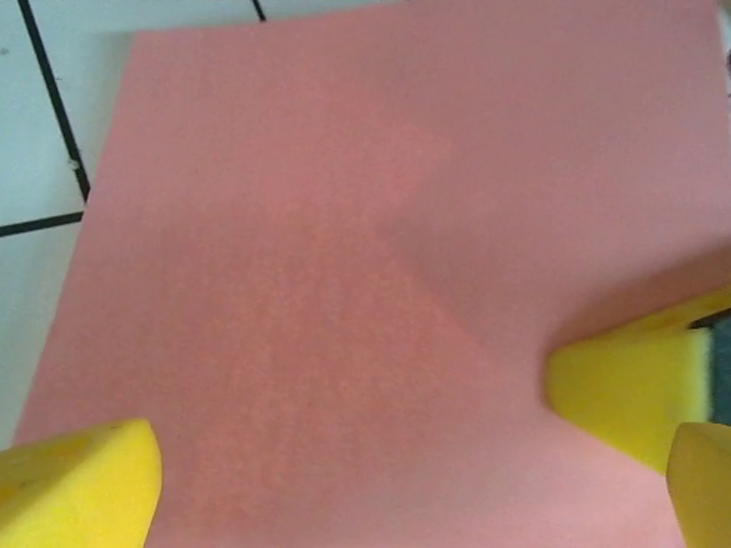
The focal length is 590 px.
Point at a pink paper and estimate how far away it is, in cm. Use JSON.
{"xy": [355, 212], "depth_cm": 18.4}
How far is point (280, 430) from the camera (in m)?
0.163
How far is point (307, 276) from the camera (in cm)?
18.1
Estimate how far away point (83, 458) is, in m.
0.077
